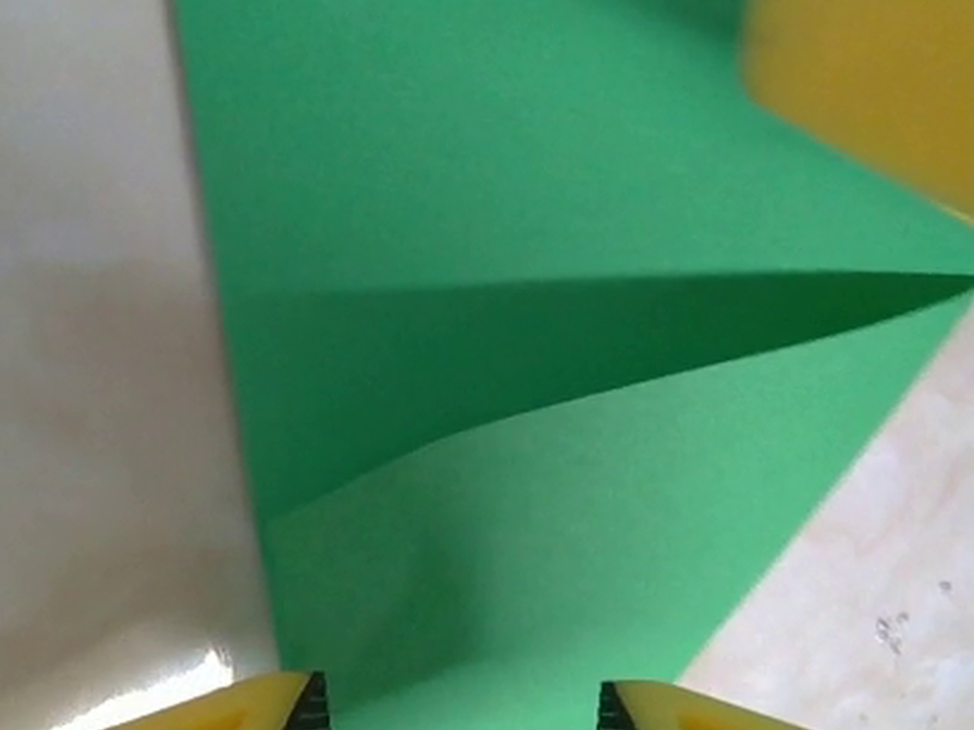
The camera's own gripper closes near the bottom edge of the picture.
how far forward along the tool axis is the green paper sheet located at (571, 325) relative to the finger tips
Answer in millimeters. Reply in plain English. I'd say 49 mm.
Is my end effector aligned on the green paper sheet inside 40 mm? Yes.
